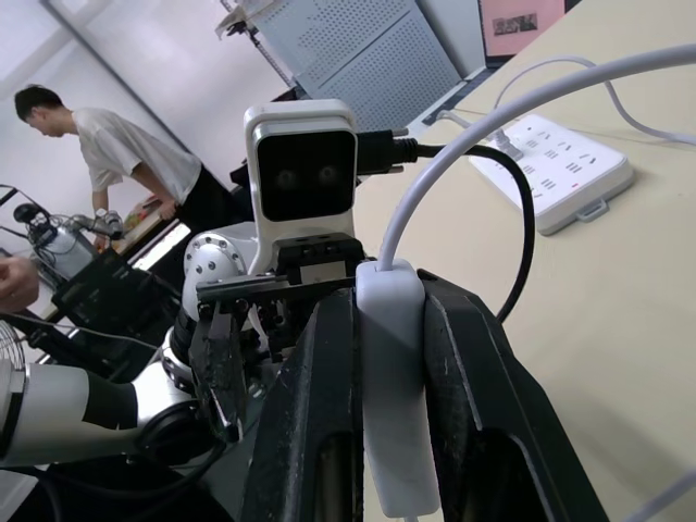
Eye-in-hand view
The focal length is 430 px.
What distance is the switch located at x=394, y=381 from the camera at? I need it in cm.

Close to 8.7 cm.

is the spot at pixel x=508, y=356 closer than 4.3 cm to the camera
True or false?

False

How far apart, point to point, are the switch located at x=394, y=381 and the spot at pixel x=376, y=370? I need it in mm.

That's roughly 4 mm.

